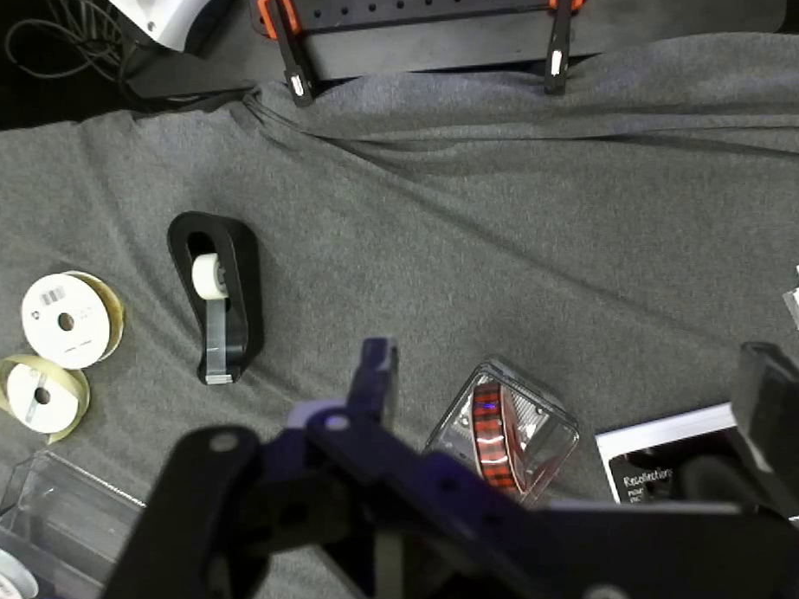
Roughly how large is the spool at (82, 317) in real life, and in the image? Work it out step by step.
True size ≈ 11.0 cm
Opposite edges: (24, 329), (123, 310)
Apparent size = √((123 − 24)² + (329 − 310)²) = 101 px
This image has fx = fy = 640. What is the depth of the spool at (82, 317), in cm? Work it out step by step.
Depth = focal length × true size / apparent size = 640 × 11.0 / 101 = 69.7 cm
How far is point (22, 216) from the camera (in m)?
0.66
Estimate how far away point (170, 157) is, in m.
0.63
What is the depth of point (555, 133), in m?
0.57
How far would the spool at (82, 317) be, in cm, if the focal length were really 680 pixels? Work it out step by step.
Depth = focal length × true size / apparent size = 680 × 11.0 / 101 = 74.1 cm
